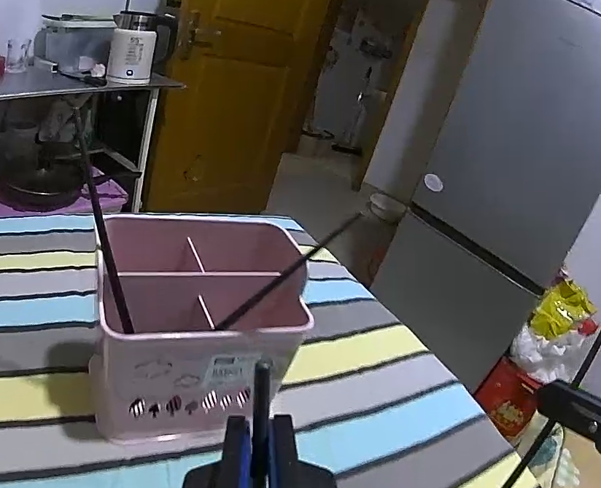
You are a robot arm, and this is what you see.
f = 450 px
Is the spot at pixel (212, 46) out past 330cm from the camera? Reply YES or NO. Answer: NO
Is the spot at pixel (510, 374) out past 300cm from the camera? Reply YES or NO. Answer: NO
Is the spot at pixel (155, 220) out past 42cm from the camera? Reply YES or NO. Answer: NO
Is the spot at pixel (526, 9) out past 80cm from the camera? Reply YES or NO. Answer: YES
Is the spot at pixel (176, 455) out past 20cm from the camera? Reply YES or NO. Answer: YES
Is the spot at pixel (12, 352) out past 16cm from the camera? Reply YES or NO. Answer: YES
